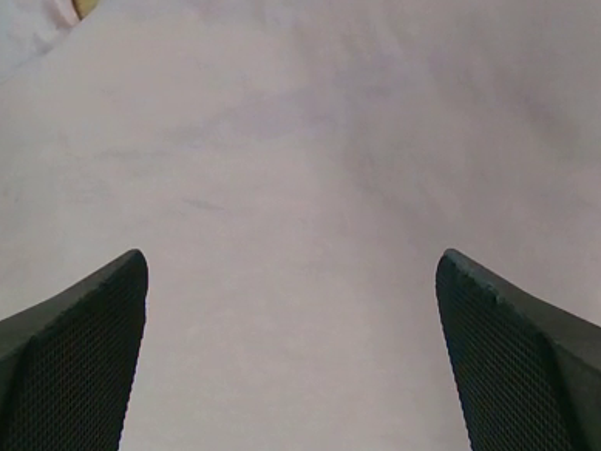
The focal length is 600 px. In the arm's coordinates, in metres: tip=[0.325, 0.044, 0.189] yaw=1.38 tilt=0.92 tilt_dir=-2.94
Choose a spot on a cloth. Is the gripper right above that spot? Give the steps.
Cloth: at (498, 40)
Going straight down, the gripper lands at: (449, 212)
Offset right in the image ≈ 0.024 m
Offset up in the image ≈ 0.084 m
Image right, in the arm's axes = (cos(yaw), sin(yaw)) = (cos(1.38), sin(1.38)) = (0.190, 0.982)
Image up, in the arm's axes = (-sin(yaw), cos(yaw)) = (-0.982, 0.190)
Move = offset right × image right + offset up × image up = 0.024 × (0.190, 0.982) + 0.084 × (-0.982, 0.190) = (-0.078, 0.040) m
Goal = tip + move = (0.325, 0.044) + (-0.078, 0.040) = (0.247, 0.084) m
Distance to move = √((-0.078)² + 0.040²) = 0.088 m
Lined up (within 0.02 m)? 0.088 ≥ 0.02, so no
